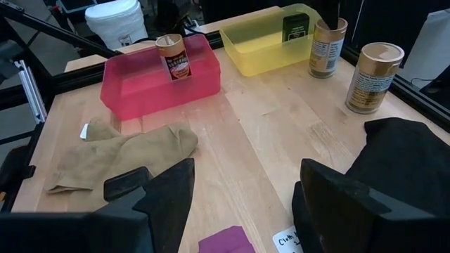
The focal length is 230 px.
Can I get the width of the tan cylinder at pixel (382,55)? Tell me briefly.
About 2.4 inches across.
